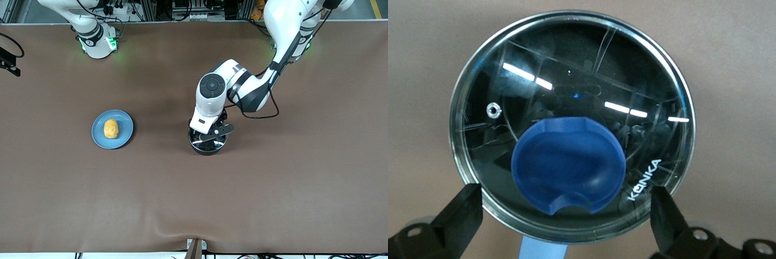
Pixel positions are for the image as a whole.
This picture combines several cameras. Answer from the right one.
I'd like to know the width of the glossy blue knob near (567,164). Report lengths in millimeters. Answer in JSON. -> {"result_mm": 64}
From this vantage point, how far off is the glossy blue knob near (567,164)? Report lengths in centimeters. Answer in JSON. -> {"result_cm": 16.1}
